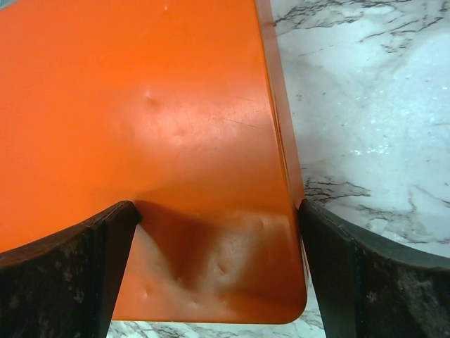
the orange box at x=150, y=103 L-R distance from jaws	3.4 cm to the left
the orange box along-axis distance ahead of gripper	3.9 cm
